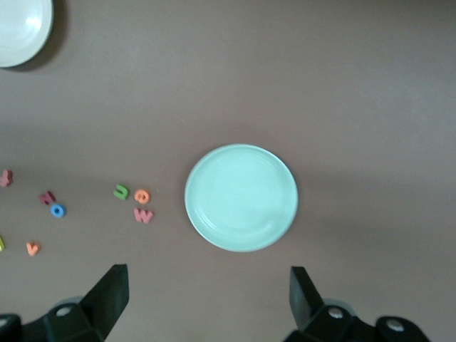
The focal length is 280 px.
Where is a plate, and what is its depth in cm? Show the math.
Pixel: (241, 190)
Edges: (184, 198), (297, 198)
Apparent size = 297 − 184 = 113 px
True size ≈ 20.0 cm
Distance from the camera = focal length × true size ÷ apparent size = 280 × 20.0 ÷ 113 = 49.6 cm
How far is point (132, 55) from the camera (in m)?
0.47
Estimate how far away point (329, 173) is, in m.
0.50
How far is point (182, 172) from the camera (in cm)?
51.0
